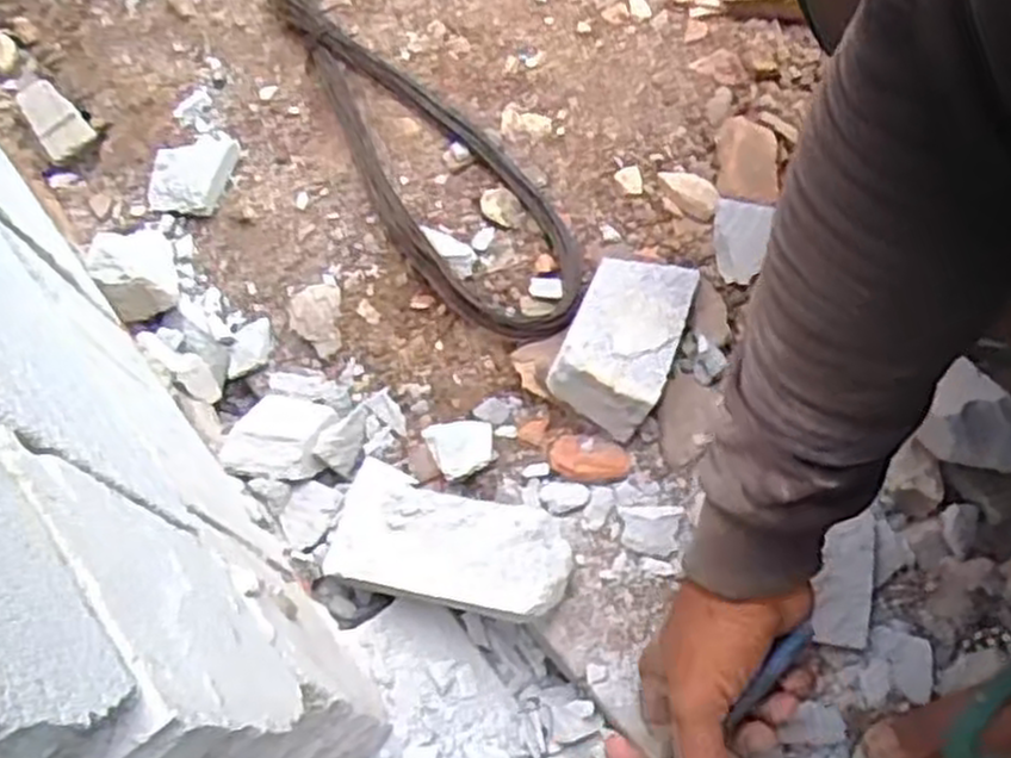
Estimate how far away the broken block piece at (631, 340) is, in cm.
69.6
